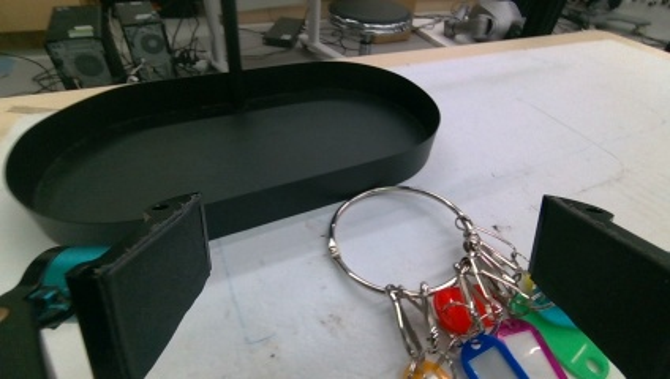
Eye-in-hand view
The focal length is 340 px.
Operator: Which is closer: point (605,73), the black tray @ (237,148)?
Robot: the black tray @ (237,148)
Operator: Identify the one closer to the camera: point (389,280) or point (315,79).
Robot: point (389,280)
Operator: Roughly how much farther back than point (441,164) is point (324,40)?
Robot: 1.930m
Operator: what is distance between the black tray @ (237,148) and point (605,73)
Robot: 0.482m
Operator: quick q: point (292,151) under 0.2m from the cam?
Robot: nope
Operator: Distance of point (324,40) relative to point (315,79)?
Robot: 2.057m
